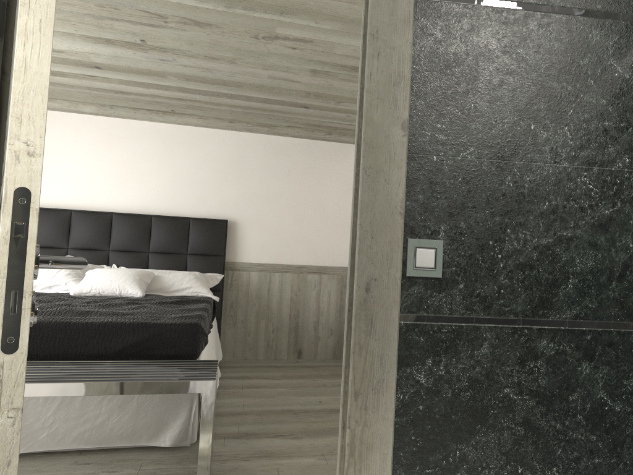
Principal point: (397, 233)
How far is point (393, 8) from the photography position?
1.86m

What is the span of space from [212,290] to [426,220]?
4866mm

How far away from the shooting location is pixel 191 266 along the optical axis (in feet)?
20.0

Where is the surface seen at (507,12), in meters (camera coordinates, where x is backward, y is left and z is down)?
(-1.93, -0.40, -0.79)

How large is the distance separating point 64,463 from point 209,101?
11.9ft

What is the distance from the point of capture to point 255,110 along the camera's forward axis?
5811 mm

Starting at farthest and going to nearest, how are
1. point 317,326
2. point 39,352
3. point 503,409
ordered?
point 317,326, point 39,352, point 503,409

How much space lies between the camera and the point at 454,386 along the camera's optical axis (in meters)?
1.85

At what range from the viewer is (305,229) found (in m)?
6.62

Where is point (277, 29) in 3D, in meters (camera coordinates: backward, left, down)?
(-3.69, 0.82, -1.39)

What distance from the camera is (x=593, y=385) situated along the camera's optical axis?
6.26 feet

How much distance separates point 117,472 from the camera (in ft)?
9.87

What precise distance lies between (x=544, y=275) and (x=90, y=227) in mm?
5473

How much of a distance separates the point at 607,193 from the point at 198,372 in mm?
2427

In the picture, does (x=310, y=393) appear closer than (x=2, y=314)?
No

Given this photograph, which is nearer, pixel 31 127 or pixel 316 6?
pixel 31 127

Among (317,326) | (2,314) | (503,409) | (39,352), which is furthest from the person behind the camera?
(317,326)

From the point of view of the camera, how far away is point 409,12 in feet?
6.13

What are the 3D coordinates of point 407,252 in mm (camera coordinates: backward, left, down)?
(-1841, -35, 63)

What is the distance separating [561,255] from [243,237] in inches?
201

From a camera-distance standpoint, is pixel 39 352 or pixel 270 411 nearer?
pixel 39 352

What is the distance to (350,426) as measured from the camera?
1784mm

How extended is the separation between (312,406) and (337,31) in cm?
296
